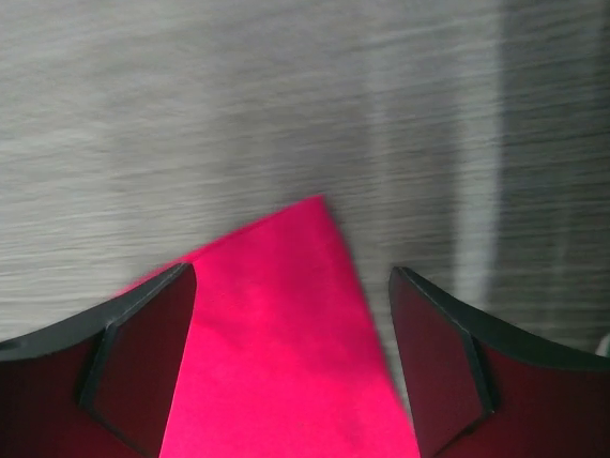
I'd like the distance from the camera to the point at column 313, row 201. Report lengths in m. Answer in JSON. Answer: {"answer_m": 0.157}
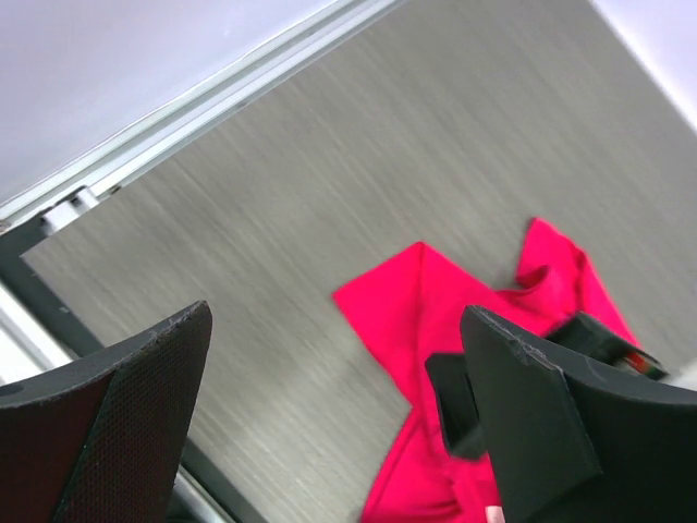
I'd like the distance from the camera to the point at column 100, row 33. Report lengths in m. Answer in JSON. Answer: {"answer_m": 0.291}
